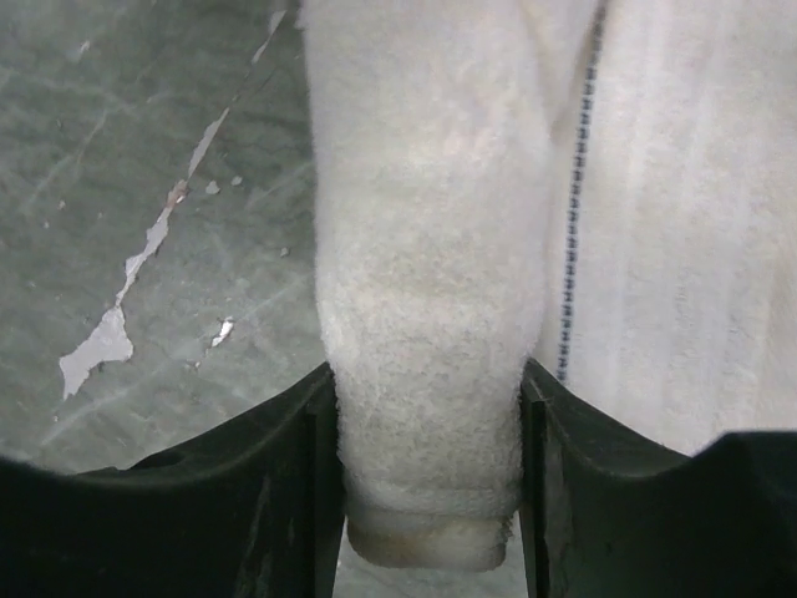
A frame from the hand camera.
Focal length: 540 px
1. From fingertips to the cream-white terry-cloth towel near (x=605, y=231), what's the distance?
Approx. 60 mm
